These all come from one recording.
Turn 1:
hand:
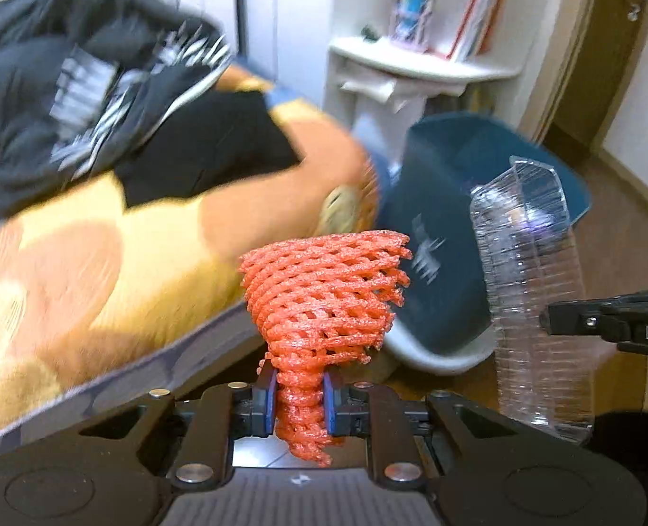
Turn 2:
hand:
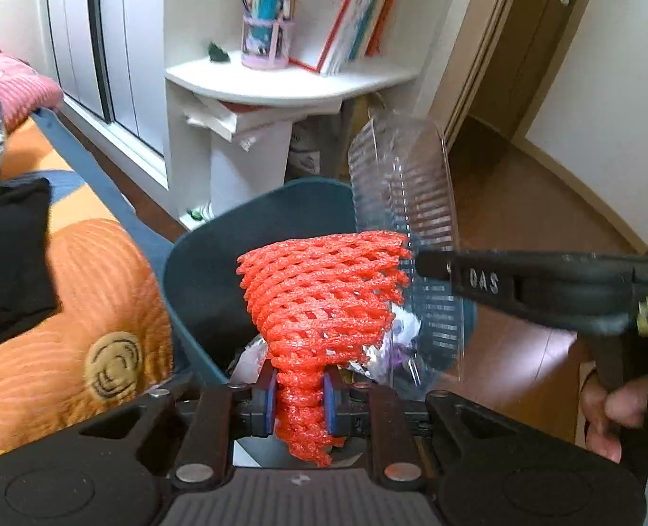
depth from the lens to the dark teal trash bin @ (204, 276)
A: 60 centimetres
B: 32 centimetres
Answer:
B
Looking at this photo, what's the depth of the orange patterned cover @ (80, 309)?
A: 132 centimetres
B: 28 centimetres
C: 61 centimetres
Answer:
B
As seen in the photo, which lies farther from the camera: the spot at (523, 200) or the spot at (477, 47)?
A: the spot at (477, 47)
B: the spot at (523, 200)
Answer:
B
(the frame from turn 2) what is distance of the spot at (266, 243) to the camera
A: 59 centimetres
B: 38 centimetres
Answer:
B
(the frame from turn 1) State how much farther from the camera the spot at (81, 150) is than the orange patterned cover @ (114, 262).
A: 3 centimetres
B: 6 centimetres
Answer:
B
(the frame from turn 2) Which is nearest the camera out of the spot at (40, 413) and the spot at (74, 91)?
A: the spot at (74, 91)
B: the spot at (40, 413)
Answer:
B
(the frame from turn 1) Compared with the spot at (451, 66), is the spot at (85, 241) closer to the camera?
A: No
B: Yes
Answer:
B
